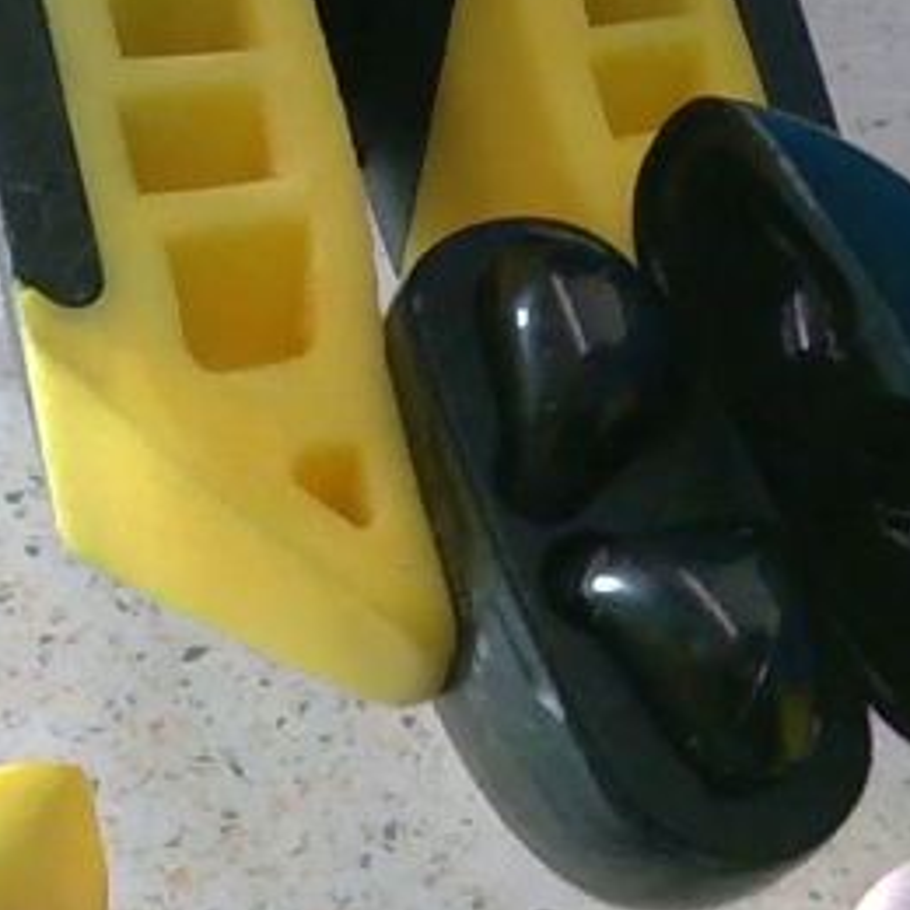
So the gripper opens to 1.4in. Is the black earbud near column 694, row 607 too wide for it? Write 1 for yes and 0 for no.
0
Horizontally speaking, does the black earbud need to move left or right to be in the middle of the image?
left
